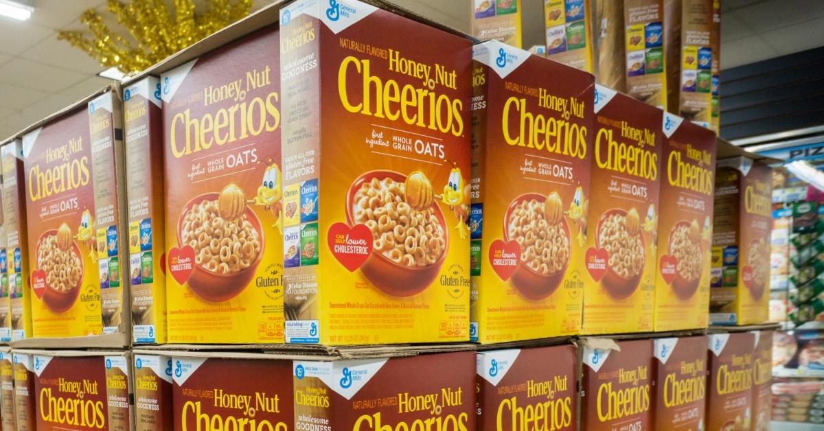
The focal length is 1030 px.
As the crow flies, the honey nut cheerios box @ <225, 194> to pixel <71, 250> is 31.3 cm.
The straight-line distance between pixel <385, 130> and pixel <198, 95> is 23.1 cm.
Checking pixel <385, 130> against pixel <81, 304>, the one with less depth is pixel <385, 130>.
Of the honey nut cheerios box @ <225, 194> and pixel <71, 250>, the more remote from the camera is pixel <71, 250>.
